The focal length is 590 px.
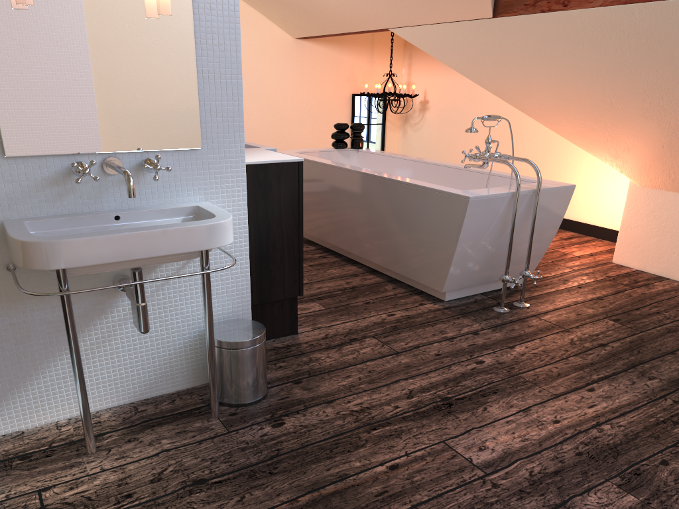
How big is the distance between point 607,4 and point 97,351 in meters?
2.97

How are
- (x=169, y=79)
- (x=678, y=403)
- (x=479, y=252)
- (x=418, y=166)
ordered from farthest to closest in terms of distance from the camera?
(x=418, y=166)
(x=479, y=252)
(x=678, y=403)
(x=169, y=79)

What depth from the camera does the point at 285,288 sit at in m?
2.73

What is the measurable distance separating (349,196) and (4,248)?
88.9 inches

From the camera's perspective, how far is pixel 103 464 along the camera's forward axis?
1.89m

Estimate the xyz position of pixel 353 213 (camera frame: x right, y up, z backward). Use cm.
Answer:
(9, 41, -376)

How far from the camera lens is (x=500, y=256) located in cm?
325

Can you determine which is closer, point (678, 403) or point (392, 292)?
point (678, 403)

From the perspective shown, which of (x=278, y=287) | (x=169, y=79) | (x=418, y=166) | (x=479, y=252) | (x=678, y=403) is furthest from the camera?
(x=418, y=166)

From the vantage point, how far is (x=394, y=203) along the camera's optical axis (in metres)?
3.36

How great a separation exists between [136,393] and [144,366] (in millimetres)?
115

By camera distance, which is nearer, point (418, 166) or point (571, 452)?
point (571, 452)

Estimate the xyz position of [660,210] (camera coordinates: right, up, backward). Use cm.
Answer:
(206, 43, -377)

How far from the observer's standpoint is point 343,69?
6136 millimetres

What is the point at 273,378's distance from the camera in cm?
244

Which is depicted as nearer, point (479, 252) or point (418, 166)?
point (479, 252)

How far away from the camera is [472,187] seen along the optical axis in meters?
3.79

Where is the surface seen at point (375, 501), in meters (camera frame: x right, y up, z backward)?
(0.11, -0.67, -1.76)

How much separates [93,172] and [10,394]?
2.65 ft

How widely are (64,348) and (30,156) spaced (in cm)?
67

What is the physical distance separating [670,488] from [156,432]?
5.55 ft

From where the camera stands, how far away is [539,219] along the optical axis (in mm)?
3233

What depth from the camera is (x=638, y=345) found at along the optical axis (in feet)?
9.22
